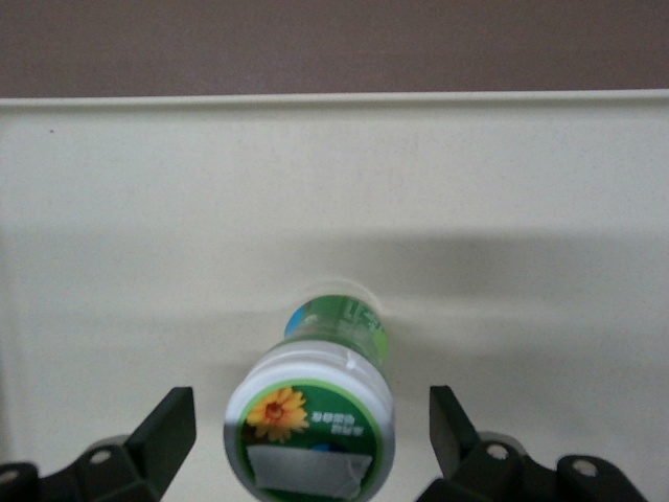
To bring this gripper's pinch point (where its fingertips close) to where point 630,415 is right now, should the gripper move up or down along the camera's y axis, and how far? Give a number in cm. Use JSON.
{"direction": "down", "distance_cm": 2.8}

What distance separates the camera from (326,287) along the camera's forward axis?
7.87 inches

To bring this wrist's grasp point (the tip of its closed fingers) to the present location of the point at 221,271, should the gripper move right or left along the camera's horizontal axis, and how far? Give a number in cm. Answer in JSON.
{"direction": "left", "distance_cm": 5.0}

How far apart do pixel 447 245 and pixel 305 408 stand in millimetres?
107

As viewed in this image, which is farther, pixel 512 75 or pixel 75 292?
pixel 75 292

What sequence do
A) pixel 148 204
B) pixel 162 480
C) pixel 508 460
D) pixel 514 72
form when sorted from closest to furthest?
pixel 508 460, pixel 162 480, pixel 514 72, pixel 148 204

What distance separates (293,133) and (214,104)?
0.131ft

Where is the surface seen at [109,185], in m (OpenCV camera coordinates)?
(-0.116, -0.033, 0.201)

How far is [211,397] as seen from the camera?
216 mm

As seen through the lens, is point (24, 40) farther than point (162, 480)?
Yes

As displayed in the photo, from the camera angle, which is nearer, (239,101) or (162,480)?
(162,480)

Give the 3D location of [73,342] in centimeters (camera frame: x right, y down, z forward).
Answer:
(-14.5, 5.0, 21.8)

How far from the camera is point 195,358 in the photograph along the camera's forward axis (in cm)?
21.3

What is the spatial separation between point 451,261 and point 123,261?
0.166 m

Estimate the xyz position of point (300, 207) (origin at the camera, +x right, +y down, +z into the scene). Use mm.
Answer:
(-19, -21, 194)

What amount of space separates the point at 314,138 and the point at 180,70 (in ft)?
0.233

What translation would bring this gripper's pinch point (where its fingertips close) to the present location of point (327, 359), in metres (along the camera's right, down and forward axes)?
(0.006, -0.021, -0.033)

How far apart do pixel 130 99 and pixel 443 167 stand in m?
0.153

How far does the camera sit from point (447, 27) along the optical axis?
0.577 ft

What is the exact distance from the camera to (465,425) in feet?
0.359

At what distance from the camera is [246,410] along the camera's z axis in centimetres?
12.1

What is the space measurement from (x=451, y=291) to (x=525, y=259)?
37mm

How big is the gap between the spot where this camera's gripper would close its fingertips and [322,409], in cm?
3.8

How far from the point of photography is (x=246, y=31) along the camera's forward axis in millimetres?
183

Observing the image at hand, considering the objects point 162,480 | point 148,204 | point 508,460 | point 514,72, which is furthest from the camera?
point 148,204

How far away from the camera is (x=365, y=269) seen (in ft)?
0.645

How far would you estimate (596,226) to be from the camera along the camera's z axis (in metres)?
0.184
